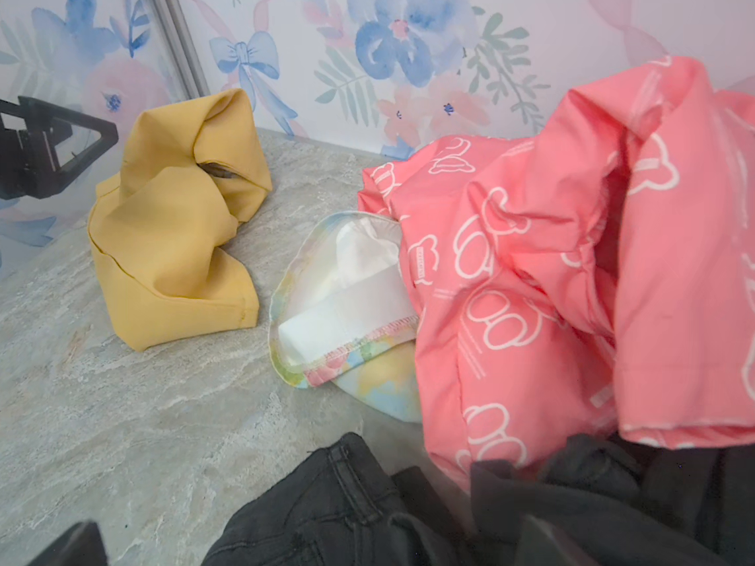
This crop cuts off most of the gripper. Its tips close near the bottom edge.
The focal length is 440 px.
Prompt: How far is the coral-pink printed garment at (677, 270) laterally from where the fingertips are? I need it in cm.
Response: right 14.5

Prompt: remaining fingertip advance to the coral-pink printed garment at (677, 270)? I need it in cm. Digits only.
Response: 9.5

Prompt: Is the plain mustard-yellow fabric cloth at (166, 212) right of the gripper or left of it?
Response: left

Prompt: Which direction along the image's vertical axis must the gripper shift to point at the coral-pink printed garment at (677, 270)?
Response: up

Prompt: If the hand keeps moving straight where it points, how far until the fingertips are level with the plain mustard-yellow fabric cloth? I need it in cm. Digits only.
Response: 38.0

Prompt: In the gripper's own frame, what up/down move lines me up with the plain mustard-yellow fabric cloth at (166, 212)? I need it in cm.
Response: down 4.9

